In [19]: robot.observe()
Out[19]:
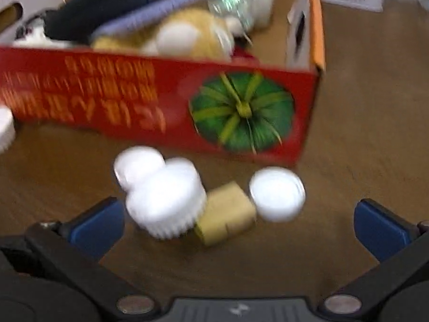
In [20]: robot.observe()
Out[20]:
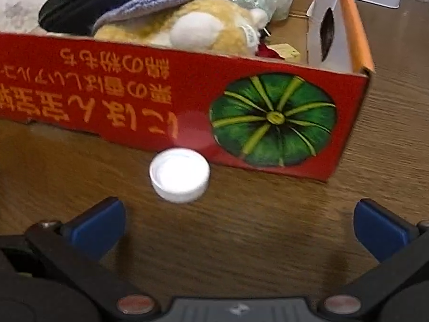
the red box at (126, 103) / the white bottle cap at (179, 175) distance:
5 centimeters
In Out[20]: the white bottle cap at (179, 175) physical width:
3 centimeters
